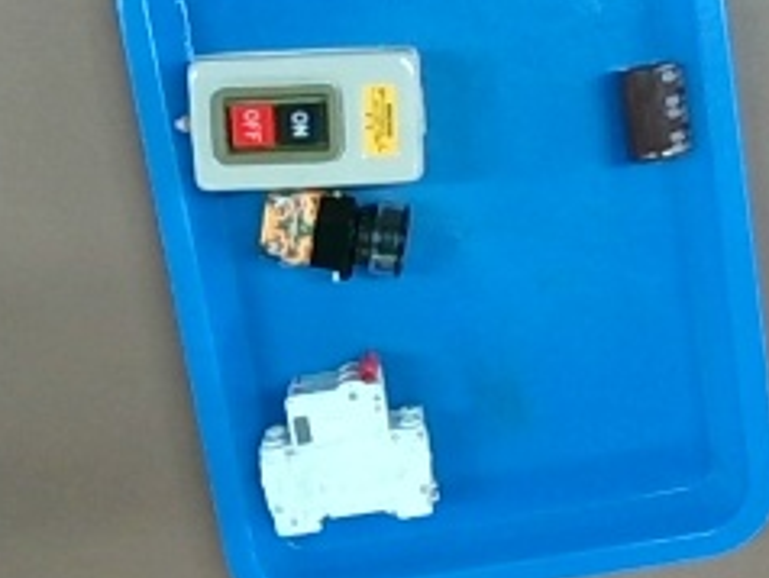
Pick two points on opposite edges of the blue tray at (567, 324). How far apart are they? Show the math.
Actual size: about 26.4 cm
Edges: (174, 277), (745, 185)
Size in pixels = sqrt((745 - 174)^2 + (277 - 185)^2) = 578 px
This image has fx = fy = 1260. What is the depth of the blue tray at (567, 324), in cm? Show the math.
Distance from the camera = focal length * actual size / size in pixels = 1260 * 26.4 / 578 = 57.6 cm
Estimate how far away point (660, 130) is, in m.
0.56
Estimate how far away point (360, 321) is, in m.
0.61
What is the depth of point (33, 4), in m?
0.58
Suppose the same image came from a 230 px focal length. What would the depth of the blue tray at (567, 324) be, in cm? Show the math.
Distance from the camera = focal length * actual size / size in pixels = 230 * 26.4 / 578 = 10.5 cm
